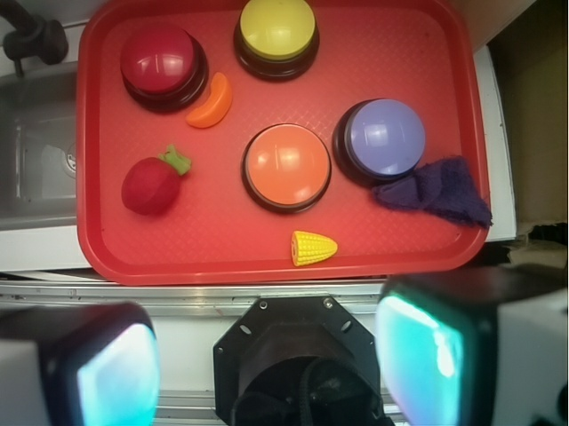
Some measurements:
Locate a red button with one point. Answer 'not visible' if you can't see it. x=162, y=65
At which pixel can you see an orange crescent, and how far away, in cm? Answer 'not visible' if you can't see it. x=214, y=101, 28.0 cm
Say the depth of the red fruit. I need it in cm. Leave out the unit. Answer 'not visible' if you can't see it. 25.3
